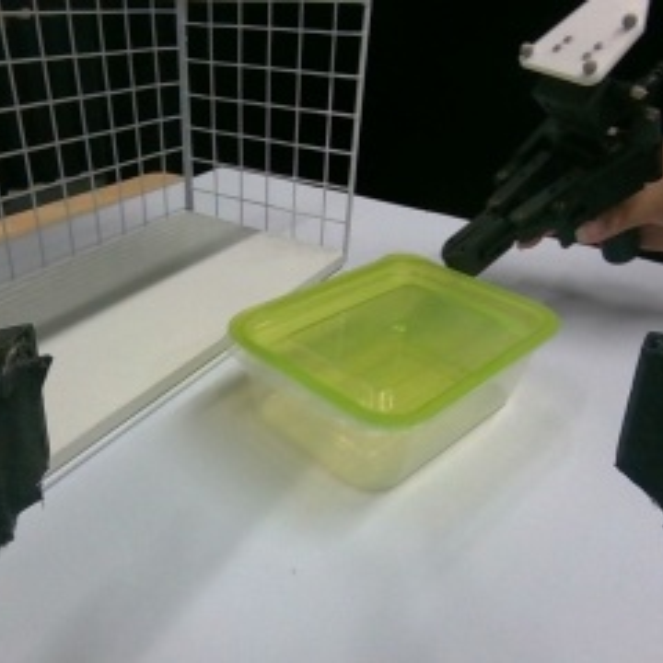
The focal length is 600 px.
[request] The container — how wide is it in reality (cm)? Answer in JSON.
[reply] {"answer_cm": 15.4}
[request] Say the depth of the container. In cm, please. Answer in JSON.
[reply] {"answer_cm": 35.1}
